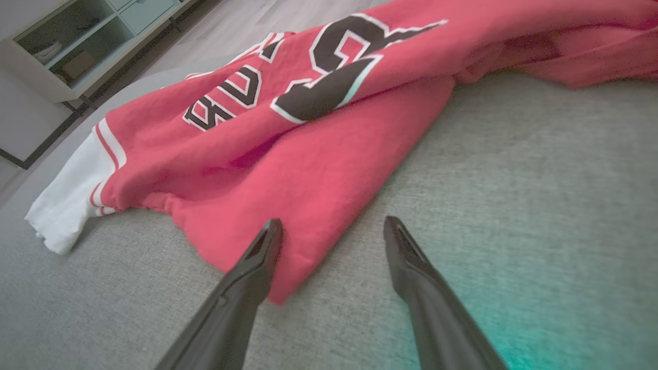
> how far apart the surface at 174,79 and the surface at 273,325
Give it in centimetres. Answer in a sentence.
Between the surface at 174,79 and the surface at 273,325, the distance is 35.4 centimetres.
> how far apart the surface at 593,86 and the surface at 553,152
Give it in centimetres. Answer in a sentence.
Between the surface at 593,86 and the surface at 553,152, the distance is 4.9 centimetres.
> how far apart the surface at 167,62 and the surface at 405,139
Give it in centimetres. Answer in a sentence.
Between the surface at 167,62 and the surface at 405,139, the distance is 206.6 centimetres.
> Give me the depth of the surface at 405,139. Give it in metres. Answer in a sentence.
From where the picture was taken, the surface at 405,139 is about 0.111 metres away.
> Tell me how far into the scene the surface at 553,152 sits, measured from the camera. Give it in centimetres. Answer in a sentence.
Seen from the camera, the surface at 553,152 lies at a depth of 10.0 centimetres.
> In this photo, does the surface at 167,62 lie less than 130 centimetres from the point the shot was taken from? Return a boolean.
False
